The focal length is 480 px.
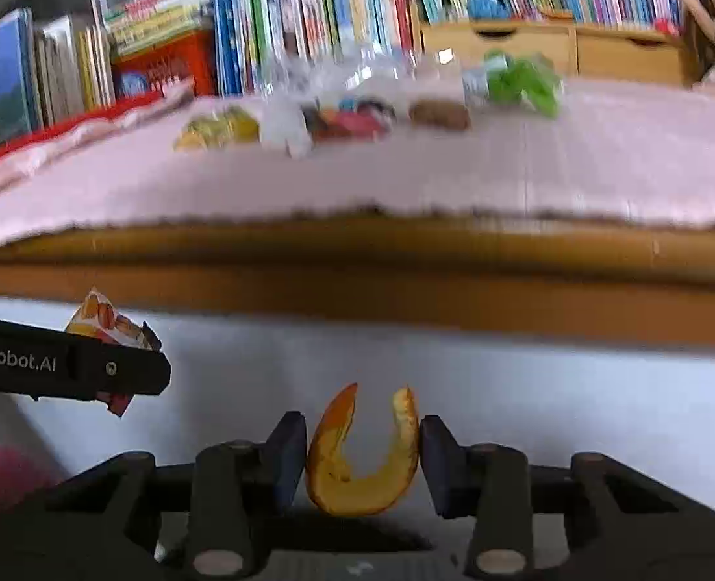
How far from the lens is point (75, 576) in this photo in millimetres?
46

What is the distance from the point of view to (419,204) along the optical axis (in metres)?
0.199

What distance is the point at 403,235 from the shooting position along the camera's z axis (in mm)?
203

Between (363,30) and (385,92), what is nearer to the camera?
(385,92)

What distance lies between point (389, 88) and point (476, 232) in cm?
27.4

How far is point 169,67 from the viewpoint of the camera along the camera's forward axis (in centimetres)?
79.3

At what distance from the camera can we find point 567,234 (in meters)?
0.181

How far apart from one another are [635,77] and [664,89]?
0.465 ft

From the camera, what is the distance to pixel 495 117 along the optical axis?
1.103 feet

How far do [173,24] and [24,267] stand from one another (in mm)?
630

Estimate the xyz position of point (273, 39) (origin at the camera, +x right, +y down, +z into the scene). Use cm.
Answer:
(-14.9, -44.9, 77.6)

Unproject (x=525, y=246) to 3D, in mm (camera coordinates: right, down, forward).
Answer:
(69, -18, 191)

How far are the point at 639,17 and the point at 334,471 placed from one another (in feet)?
2.704

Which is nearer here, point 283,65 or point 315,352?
point 315,352

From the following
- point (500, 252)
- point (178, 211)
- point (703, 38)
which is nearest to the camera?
point (500, 252)

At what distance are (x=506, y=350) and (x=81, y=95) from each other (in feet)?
2.821

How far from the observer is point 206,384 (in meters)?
0.360

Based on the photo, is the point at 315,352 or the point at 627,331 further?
the point at 315,352

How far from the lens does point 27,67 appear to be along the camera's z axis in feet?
1.866

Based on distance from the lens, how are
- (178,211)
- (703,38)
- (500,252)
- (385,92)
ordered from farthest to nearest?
(703,38)
(385,92)
(178,211)
(500,252)

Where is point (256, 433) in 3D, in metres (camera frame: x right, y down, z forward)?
(-0.082, 0.115, 0.373)

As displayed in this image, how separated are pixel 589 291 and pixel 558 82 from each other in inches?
7.84

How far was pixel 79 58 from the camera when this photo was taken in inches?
28.26
